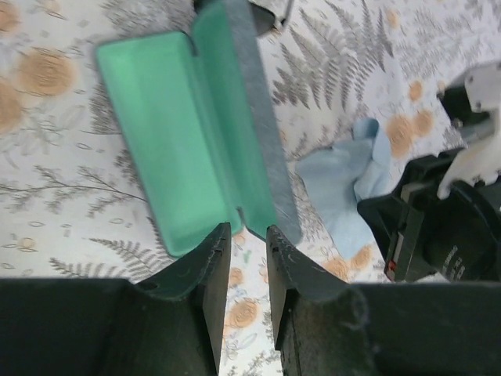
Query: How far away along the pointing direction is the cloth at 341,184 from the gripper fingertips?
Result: Roughly 0.129 meters
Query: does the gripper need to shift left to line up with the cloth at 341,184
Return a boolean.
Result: False
